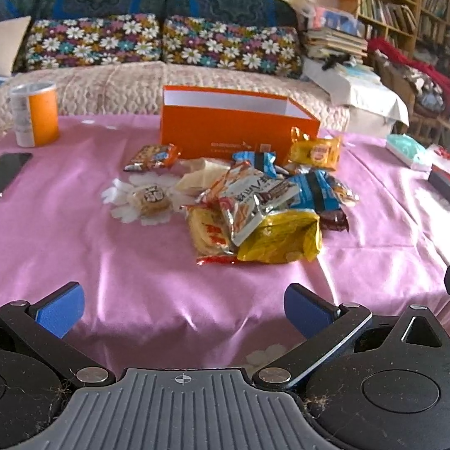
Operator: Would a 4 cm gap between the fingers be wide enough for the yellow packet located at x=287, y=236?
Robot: No
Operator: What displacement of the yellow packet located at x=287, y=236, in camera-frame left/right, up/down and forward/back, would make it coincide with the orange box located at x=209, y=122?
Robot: 7.5 cm left, 17.6 cm up, 16.8 cm forward
